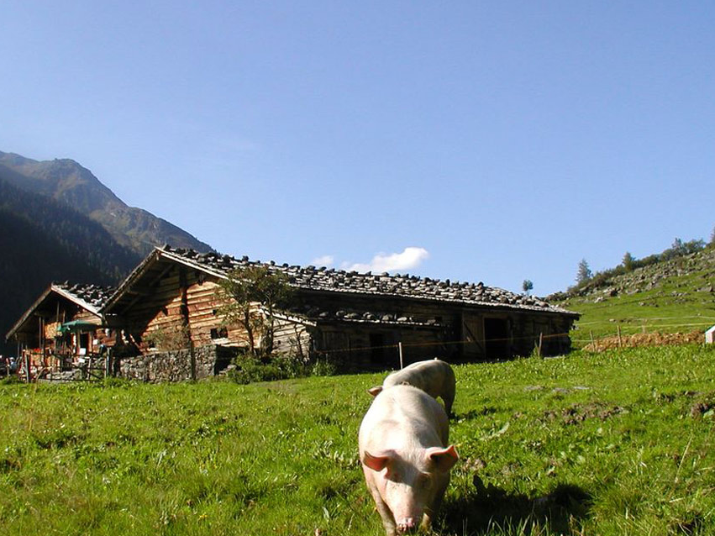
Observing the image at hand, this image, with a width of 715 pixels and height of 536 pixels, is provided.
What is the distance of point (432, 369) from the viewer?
1094cm

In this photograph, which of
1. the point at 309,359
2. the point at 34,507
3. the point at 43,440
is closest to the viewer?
the point at 34,507

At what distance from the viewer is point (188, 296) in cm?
3328

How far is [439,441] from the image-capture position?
22.2 ft

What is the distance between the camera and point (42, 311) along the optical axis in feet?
148

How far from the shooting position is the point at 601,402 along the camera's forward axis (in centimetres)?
1135

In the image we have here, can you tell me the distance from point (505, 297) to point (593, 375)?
23581mm

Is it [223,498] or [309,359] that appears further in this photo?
[309,359]

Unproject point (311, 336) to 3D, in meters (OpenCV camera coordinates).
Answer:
(-1.82, 2.71, 26.62)

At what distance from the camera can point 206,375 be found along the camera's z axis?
25204 mm

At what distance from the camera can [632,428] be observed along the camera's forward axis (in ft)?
30.3

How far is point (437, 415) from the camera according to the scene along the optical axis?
7324 millimetres

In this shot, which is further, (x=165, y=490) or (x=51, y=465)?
(x=51, y=465)

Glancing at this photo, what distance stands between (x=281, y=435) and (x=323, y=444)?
3.76 ft

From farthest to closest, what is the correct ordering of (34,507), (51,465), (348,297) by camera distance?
1. (348,297)
2. (51,465)
3. (34,507)

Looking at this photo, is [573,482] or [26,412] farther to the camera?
[26,412]

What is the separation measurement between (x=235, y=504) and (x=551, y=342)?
34.6 m

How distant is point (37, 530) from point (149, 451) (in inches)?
143

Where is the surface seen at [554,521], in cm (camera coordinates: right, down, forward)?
(179, 229, 610)

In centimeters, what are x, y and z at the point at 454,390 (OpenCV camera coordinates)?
(164, 208, 1146)

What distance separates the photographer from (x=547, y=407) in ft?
38.8

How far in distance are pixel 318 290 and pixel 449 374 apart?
738 inches

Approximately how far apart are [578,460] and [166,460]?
17.8 feet
